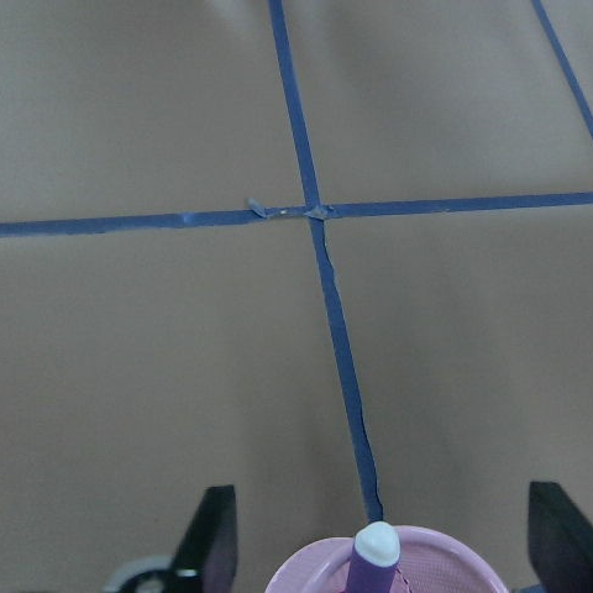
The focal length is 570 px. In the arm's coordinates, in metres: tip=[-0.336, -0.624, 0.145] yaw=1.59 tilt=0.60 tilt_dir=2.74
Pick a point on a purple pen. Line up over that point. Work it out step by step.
Purple pen: at (377, 546)
Spot straight below the gripper: (287, 530)
Gap right in the image ≈ 0.010 m
Gap up in the image ≈ -0.010 m
Image right, in the arm's axes = (cos(yaw), sin(yaw)) = (cos(1.59), sin(1.59)) = (-0.019, 1.000)
Image up, in the arm's axes = (-sin(yaw), cos(yaw)) = (-1.000, -0.019)
Move = gap right × image right + gap up × image up = 0.010 × (-0.019, 1.000) + (-0.010) × (-1.000, -0.019) = (0.010, 0.010) m
Target = tip + move = (-0.336, -0.624) + (0.010, 0.010) = (-0.326, -0.614) m
Distance to move = √(0.010² + 0.010²) = 0.014 m
Already lined up (within 0.02 m)? 0.014 < 0.02, so yes
